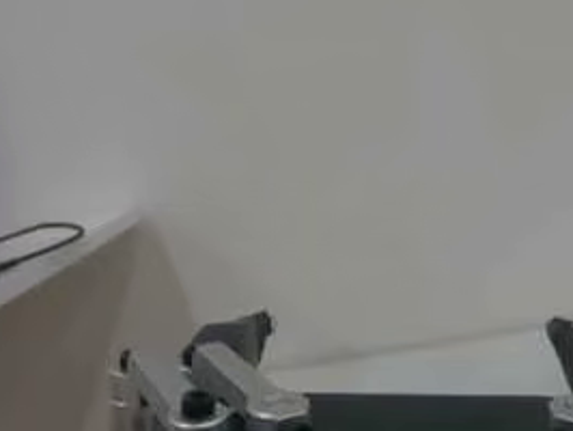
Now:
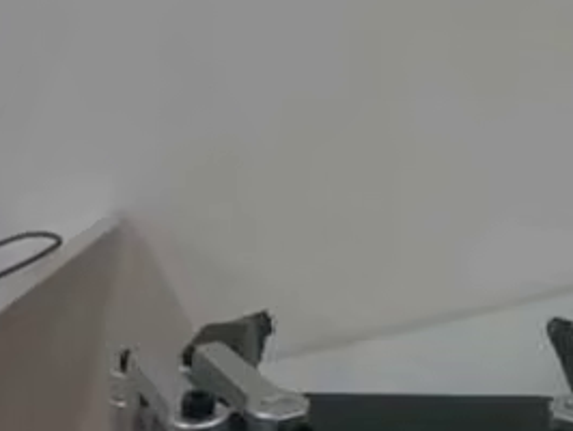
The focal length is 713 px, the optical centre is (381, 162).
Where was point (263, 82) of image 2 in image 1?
[291, 93]
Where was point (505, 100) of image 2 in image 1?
[527, 124]
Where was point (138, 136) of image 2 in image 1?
[165, 138]
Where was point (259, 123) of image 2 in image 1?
[284, 132]
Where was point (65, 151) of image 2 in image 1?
[93, 148]
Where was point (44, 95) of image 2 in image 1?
[77, 92]
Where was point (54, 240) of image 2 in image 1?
[77, 230]
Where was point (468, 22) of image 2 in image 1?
[496, 46]
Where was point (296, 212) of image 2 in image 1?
[314, 222]
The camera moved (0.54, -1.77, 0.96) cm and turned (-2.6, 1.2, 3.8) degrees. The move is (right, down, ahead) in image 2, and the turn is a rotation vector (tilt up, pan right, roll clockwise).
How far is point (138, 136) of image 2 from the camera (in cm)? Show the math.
In image 1: (165, 138)
Lens distortion: small
Without the rotation = (165, 138) rotated by (2.6, -1.2, -3.8) degrees = (146, 120)
Shift in y = 120 - 136 = -16 px
Pixels from centre = 120 - 162 = -42 px
Depth = (focal length * move down - pixels from centre * move ahead) / shift = (713 * (-1.77) - (-42) * 0.96) / (-16) = (-1262.01 - (-40.32)) / (-16) = -1221.69 / (-16) = 76.4 cm
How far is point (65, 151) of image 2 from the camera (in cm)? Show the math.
In image 1: (93, 148)
Lens distortion: small
Without the rotation = (93, 148) rotated by (2.6, -1.2, -3.8) degrees = (74, 135)
Shift in y = 135 - 151 = -16 px
Pixels from centre = 135 - 162 = -27 px
Depth = (focal length * move down - pixels from centre * move ahead) / shift = (713 * (-1.77) - (-27) * 0.96) / (-16) = (-1262.01 - (-25.92)) / (-16) = -1236.09 / (-16) = 77.3 cm
